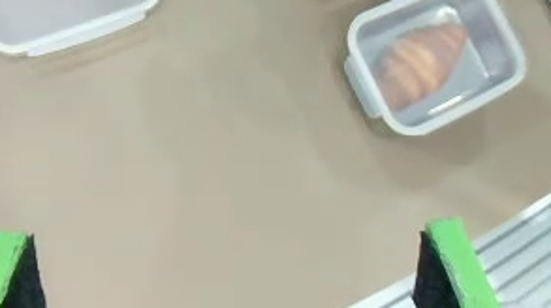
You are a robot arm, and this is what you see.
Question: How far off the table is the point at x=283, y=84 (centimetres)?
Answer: 0.0 cm

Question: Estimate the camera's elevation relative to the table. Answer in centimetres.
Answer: 63.9 cm

